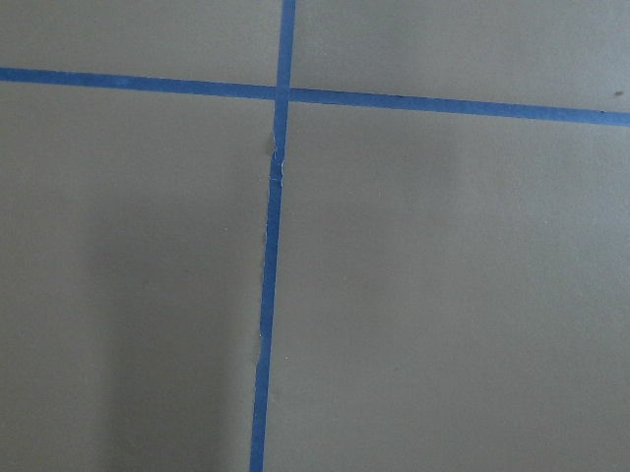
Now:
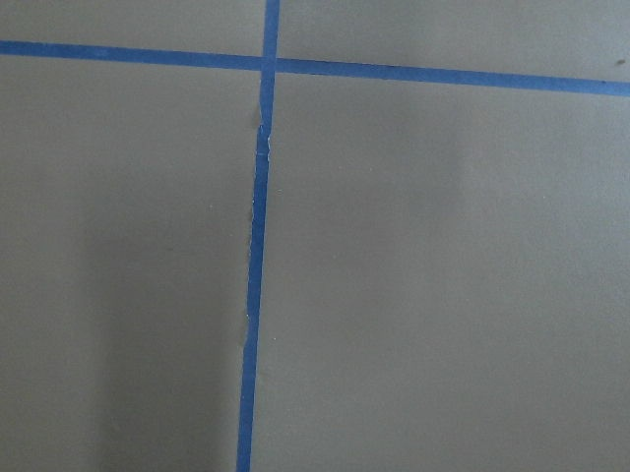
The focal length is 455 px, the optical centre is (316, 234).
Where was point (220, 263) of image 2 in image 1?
[234, 284]
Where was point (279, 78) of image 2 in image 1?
[292, 107]
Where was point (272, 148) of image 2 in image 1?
[285, 174]
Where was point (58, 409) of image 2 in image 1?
[75, 426]
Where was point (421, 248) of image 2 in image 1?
[428, 270]
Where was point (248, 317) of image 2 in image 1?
[261, 336]
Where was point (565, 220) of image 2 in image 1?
[566, 244]
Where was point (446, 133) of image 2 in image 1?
[452, 160]
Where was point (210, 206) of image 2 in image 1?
[225, 229]
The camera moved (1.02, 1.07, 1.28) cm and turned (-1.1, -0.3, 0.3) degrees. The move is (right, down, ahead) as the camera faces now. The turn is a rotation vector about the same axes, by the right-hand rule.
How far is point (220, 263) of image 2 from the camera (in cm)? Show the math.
In image 1: (234, 284)
Lens distortion: small
With the camera's turn undone = (234, 284) rotated by (1.1, 0.3, -0.3) degrees = (237, 276)
Shift in x = 237 − 220 = 17 px
Pixels from centre = 237 − 316 = -79 px
Depth = (focal length × move right − pixels from centre × move ahead) ÷ shift = (455 × 1.02 − (-79) × 1.28) ÷ 17 = (464.1 − (-101.12)) ÷ 17 = 565.22 ÷ 17 = 33.2 cm
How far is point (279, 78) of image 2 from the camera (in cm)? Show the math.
In image 1: (292, 107)
Lens distortion: small
With the camera's turn undone = (292, 107) rotated by (1.1, 0.3, -0.3) degrees = (294, 98)
Shift in y = 98 − 78 = 20 px
Pixels from centre = 98 − 234 = -136 px
Depth = (focal length × move down − pixels from centre × move ahead) ÷ shift = (455 × 1.07 − (-136) × 1.28) ÷ 20 = (486.85 − (-174.08)) ÷ 20 = 660.93 ÷ 20 = 33.0 cm
